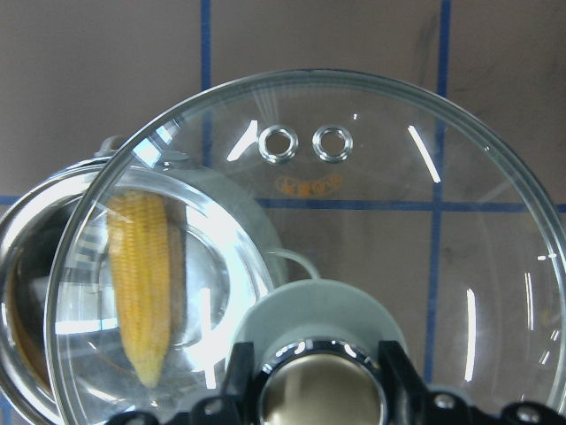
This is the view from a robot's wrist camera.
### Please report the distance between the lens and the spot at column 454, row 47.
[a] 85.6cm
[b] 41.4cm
[b]

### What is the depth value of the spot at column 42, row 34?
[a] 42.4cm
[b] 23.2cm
[a]

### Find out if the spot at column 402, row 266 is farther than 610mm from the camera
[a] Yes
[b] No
[b]

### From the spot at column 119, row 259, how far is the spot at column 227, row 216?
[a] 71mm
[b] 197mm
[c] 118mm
[a]

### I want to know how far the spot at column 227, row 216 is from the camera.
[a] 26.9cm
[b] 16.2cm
[a]

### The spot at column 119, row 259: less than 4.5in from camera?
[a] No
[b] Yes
[a]

